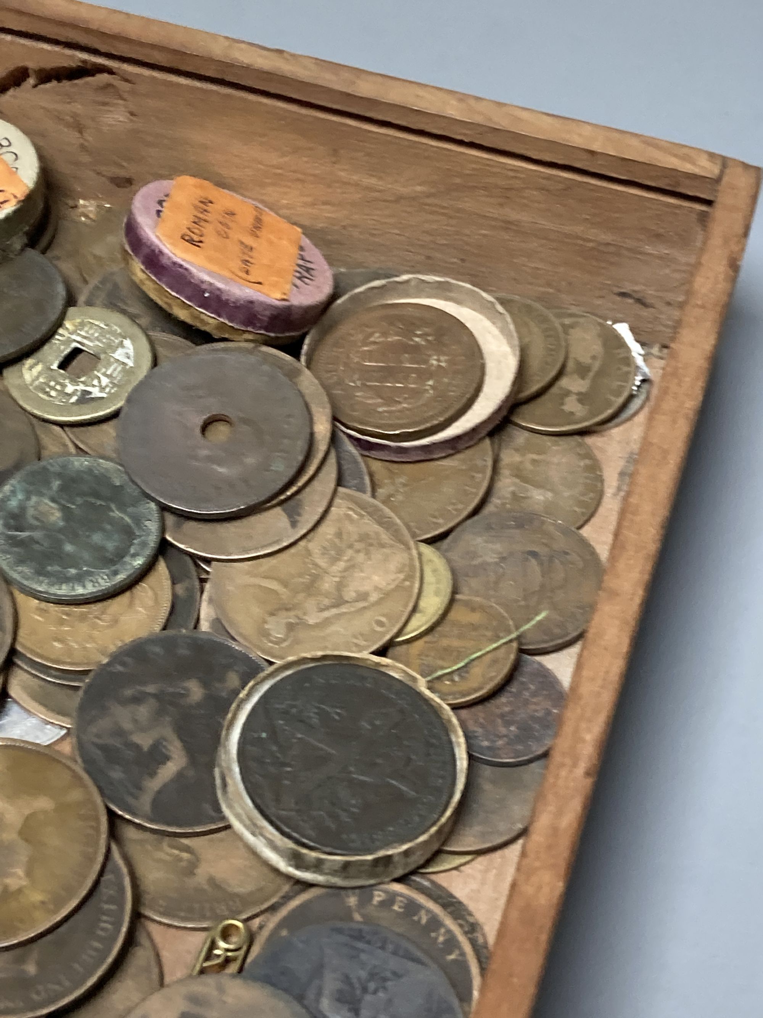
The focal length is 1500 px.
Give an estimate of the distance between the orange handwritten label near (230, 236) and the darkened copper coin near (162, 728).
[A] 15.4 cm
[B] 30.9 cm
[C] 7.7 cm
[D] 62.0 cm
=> [C] 7.7 cm
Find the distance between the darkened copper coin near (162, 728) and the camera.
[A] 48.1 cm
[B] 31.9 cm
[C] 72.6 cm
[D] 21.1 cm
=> [D] 21.1 cm
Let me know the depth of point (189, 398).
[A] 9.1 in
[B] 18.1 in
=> [A] 9.1 in
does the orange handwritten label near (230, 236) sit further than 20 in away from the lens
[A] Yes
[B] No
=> [B] No
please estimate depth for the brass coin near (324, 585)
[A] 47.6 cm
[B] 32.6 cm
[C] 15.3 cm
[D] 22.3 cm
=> [D] 22.3 cm
